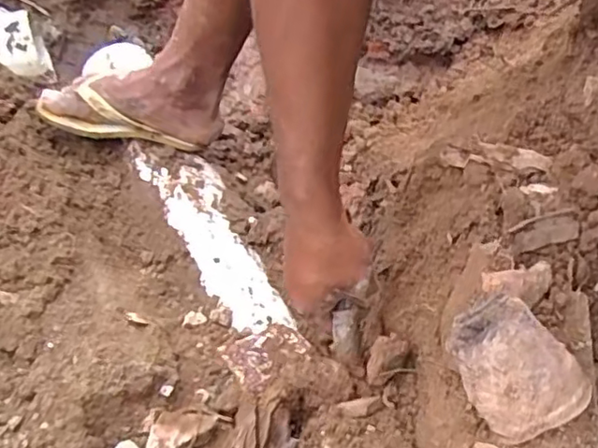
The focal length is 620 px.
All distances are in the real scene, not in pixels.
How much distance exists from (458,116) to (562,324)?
28.7cm

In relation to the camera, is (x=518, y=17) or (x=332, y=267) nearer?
(x=332, y=267)

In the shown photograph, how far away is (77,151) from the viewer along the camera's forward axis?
0.86 metres

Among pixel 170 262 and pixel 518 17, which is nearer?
pixel 170 262

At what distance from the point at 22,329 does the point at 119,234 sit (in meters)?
0.23

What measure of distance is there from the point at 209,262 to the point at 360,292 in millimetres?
271

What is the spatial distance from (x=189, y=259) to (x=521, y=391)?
44.6cm

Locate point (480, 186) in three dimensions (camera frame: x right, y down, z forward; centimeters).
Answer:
(16.1, -3.3, 54.7)

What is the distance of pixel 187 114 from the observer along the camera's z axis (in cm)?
79.3

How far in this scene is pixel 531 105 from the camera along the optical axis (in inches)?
22.18

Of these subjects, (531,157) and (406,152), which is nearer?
(531,157)

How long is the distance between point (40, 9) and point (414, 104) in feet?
2.11

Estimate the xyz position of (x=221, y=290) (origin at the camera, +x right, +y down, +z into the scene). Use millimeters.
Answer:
(-89, 77, 715)

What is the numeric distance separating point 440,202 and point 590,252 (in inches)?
5.72

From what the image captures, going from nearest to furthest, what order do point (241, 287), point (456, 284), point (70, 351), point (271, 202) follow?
1. point (456, 284)
2. point (70, 351)
3. point (241, 287)
4. point (271, 202)

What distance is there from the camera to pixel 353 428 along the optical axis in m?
0.49

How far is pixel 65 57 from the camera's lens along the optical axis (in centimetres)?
104.9

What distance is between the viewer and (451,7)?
994mm

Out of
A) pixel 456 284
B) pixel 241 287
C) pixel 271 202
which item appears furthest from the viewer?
pixel 271 202

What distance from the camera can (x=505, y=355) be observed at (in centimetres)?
41.6

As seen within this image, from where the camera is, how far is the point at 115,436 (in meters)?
0.52

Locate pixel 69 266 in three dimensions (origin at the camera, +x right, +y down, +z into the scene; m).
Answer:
(-0.233, 0.044, 0.636)

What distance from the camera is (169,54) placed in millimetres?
752
